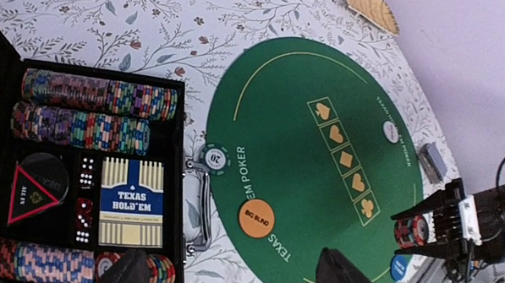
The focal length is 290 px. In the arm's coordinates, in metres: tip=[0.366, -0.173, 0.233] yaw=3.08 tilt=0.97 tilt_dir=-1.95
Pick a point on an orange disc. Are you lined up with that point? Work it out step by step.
Orange disc: at (255, 217)
Where the gripper would land if lowered vertically: (146, 252)
Offset right in the image ≈ 0.129 m
Offset up in the image ≈ 0.048 m
Image right, in the arm's axes = (cos(yaw), sin(yaw)) = (cos(3.08), sin(3.08)) = (-0.998, 0.062)
Image up, in the arm's axes = (-sin(yaw), cos(yaw)) = (-0.062, -0.998)
Move = offset right * image right + offset up * image up = 0.129 * (-0.998, 0.062) + 0.048 * (-0.062, -0.998) = (-0.132, -0.040) m
Target = tip + move = (0.366, -0.173) + (-0.132, -0.040) = (0.234, -0.213) m
Distance to move = sqrt((-0.132)^2 + (-0.040)^2) = 0.138 m
Lined up (within 0.02 m)? 0.138 >= 0.02, so no
